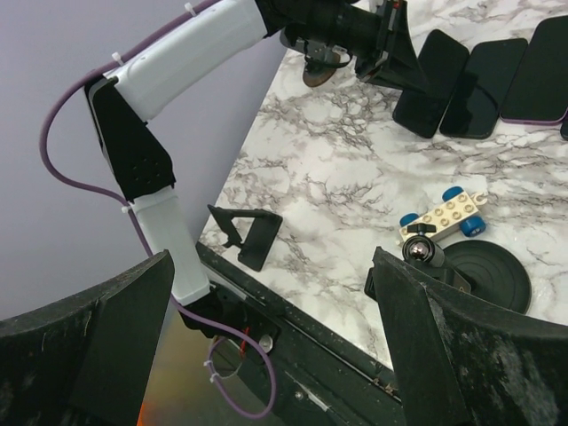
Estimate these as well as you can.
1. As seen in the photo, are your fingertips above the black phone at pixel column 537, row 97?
no
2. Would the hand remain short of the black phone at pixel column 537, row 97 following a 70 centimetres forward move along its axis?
no
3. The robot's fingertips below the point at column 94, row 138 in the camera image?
yes
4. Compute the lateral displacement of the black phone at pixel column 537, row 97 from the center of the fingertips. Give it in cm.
31.7 centimetres right
